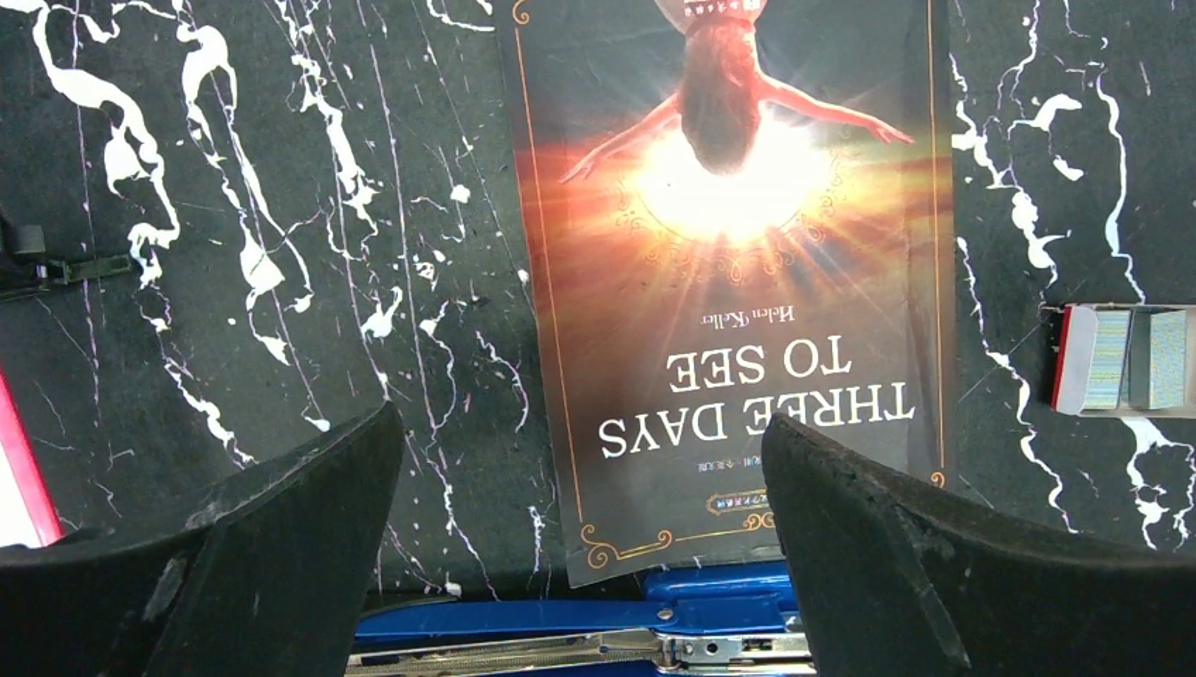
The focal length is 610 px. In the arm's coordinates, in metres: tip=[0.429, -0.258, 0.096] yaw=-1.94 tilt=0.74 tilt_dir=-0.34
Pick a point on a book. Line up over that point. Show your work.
Book: pixel (732, 123)
Going straight down, the gripper lands at: (584, 372)
Error right in the image ≈ 0.047 m
Error up in the image ≈ 0.083 m
Image right, in the arm's axes = (cos(yaw), sin(yaw)) = (cos(-1.94), sin(-1.94)) = (-0.361, -0.933)
Image up, in the arm's axes = (-sin(yaw), cos(yaw)) = (0.933, -0.361)
Move = error right · image right + error up · image up = 0.047 · (-0.361, -0.933) + 0.083 · (0.933, -0.361) = (0.060, -0.074) m
Goal = tip + move = (0.429, -0.258) + (0.060, -0.074) = (0.489, -0.332) m
Distance to move = √(0.060² + (-0.074)²) = 0.095 m
Lined up before the move (within 0.02 m)? 0.095 ≥ 0.02, so no
